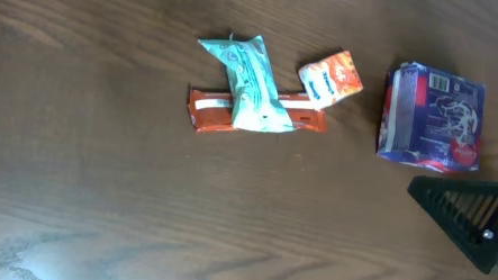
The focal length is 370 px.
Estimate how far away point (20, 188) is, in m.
0.361
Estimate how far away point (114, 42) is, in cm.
38.7
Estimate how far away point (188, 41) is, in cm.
41.4
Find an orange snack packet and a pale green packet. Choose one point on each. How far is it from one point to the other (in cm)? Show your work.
Orange snack packet: at (208, 104), depth ≈ 40.1 cm
Pale green packet: at (261, 115), depth ≈ 37.7 cm
Offset in the image plane ≈ 5.7 cm
Depth offset = 40.1 - 37.7 = 2.4 cm
Distance = sqrt(offset in the image plane^2 + depth offset^2) = sqrt(5.7^2 + 2.4^2) = 6.2 cm
